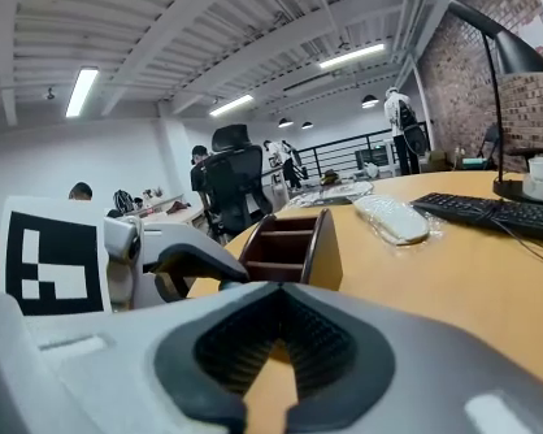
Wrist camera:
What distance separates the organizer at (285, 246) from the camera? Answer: Roughly 0.27 m.
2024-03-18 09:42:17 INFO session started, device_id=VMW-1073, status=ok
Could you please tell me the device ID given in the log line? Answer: VMW-1073
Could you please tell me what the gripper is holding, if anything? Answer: Nothing, it's empty.
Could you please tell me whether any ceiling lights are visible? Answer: Yes, there are.
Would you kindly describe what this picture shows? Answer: A gripper's open jaws are in front of a wooden desk with a brown compartmented organizer, a keyboard and a lamp, in an office-like room with several people in the background.
